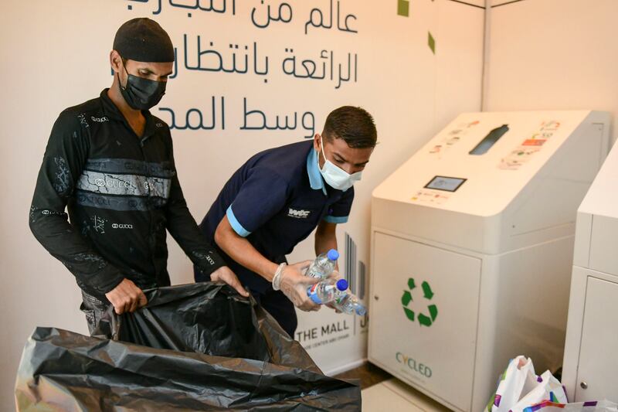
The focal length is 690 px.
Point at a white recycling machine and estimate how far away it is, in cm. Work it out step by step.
Pixel: (480, 250)
Edge pixels: (417, 389), (540, 113)
Size in pixels = √((540 - 417)² + (389 - 113)²) = 302 px
True size ≈ 131.1 cm
Distance from the camera = focal length × true size / size in pixels = 690 × 131.1 / 302 = 299.5 cm
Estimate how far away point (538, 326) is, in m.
3.006
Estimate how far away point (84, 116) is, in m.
1.990
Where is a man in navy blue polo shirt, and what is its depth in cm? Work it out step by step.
Pixel: (290, 209)
Edge pixels: (243, 284), (354, 107)
Size in pixels = √((354 - 243)² + (284 - 107)²) = 209 px
True size ≈ 68.2 cm
Distance from the camera = focal length × true size / size in pixels = 690 × 68.2 / 209 = 225.2 cm
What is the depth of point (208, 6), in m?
2.722
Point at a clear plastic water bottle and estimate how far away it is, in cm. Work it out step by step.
Pixel: (327, 291)
Edge pixels: (308, 296), (347, 284)
Size in pixels = √((347 - 308)² + (296 - 284)²) = 41 px
True size ≈ 12.2 cm
Distance from the camera = focal length × true size / size in pixels = 690 × 12.2 / 41 = 205.3 cm
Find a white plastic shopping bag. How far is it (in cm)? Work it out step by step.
Pixel: (513, 384)
Edge pixels: (494, 411), (531, 359)
Size in pixels = √((531 - 494)² + (411 - 359)²) = 64 px
True size ≈ 22.9 cm
Distance from the camera = focal length × true size / size in pixels = 690 × 22.9 / 64 = 246.9 cm
